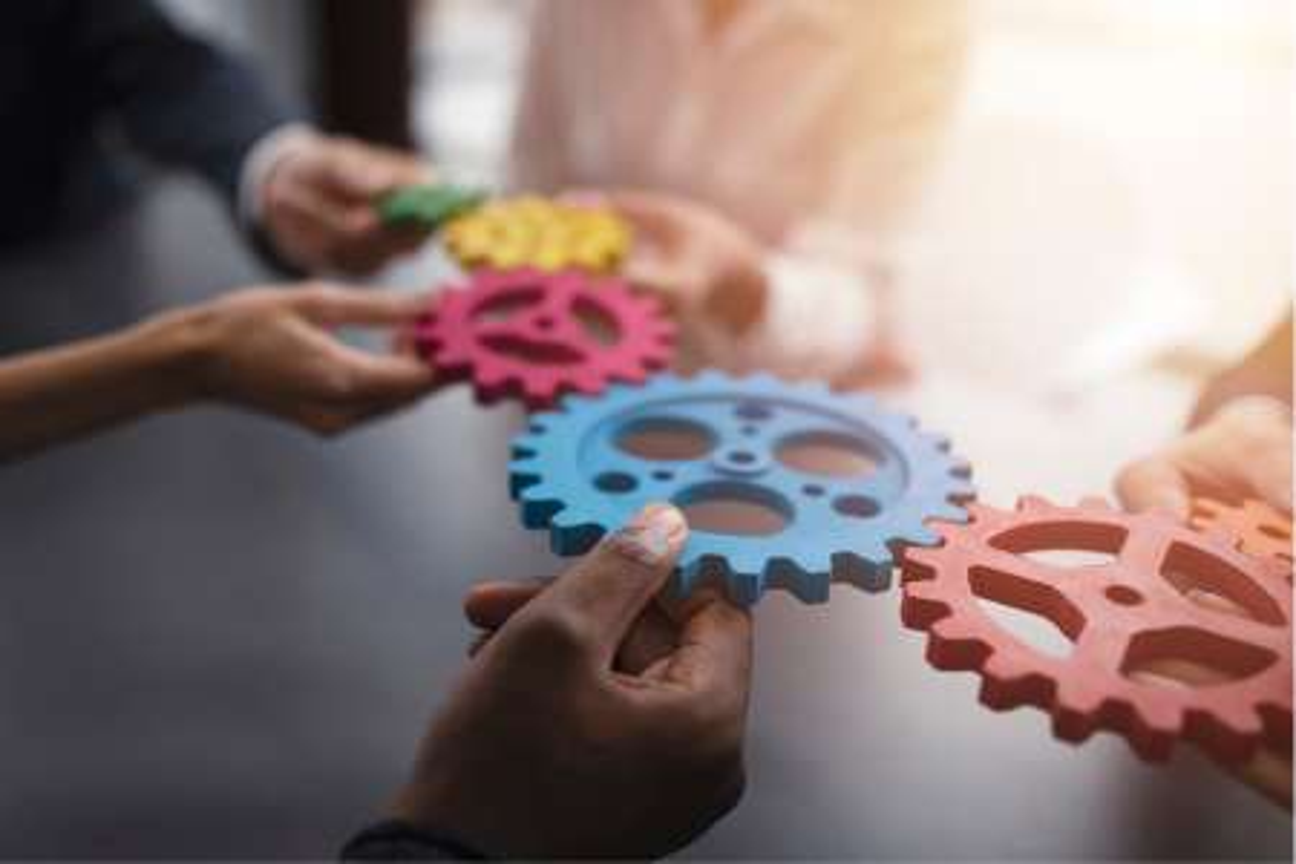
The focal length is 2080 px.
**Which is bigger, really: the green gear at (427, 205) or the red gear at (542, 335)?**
the red gear

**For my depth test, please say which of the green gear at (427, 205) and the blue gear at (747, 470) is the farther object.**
the green gear

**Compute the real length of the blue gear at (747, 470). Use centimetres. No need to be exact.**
17 centimetres

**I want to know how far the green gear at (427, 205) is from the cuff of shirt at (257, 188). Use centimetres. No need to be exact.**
15 centimetres

